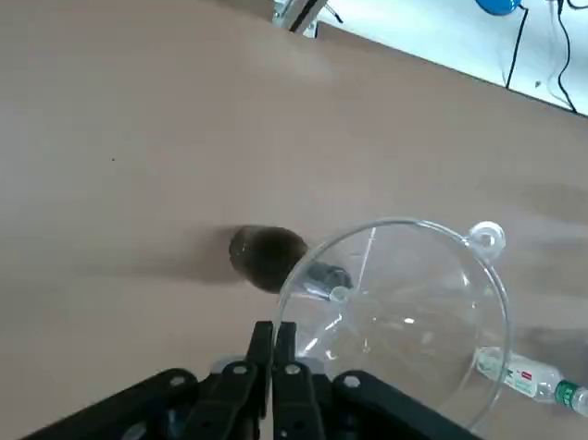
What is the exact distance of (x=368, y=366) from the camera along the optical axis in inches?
7.79

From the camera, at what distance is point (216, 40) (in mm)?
555

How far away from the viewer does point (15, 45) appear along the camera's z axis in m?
0.471

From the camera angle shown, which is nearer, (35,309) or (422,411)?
(422,411)

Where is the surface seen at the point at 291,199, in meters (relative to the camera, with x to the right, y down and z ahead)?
(-0.005, -0.034, 0.597)

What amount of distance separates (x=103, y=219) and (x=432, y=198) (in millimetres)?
570

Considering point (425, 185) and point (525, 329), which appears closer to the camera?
point (425, 185)

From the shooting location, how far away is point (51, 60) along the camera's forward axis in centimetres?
48.4

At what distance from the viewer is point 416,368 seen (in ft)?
0.678

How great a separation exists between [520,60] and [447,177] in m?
0.321

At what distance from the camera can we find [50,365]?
0.484 m

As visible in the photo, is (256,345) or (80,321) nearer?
(256,345)

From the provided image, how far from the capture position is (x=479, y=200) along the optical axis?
730mm

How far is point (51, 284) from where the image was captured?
48.4 centimetres

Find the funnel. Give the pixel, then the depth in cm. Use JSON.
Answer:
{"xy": [406, 317], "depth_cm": 20.5}

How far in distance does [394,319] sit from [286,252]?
22.1 cm

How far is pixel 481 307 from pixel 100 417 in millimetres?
181

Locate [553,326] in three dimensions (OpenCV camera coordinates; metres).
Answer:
(0.591, 0.244, 0.805)
